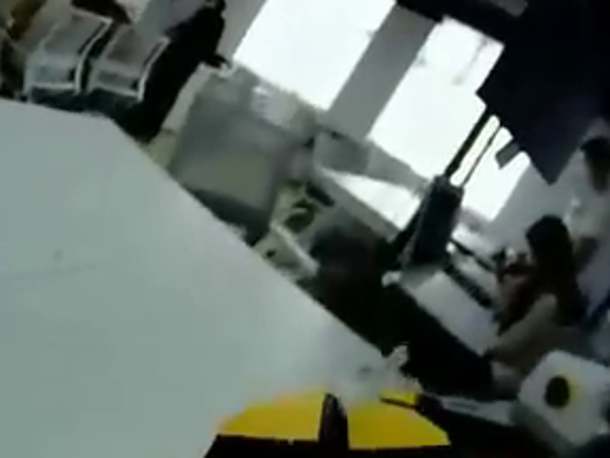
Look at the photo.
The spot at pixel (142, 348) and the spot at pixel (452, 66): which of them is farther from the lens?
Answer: The spot at pixel (452, 66)
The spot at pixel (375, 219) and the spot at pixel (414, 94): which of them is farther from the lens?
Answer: The spot at pixel (414, 94)
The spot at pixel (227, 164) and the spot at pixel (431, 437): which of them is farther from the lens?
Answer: The spot at pixel (227, 164)
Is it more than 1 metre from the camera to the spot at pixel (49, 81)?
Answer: Yes
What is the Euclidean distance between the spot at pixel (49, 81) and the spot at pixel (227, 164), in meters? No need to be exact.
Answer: 1.6 metres
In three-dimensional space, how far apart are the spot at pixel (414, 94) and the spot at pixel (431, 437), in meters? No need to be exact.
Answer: 4.9 metres
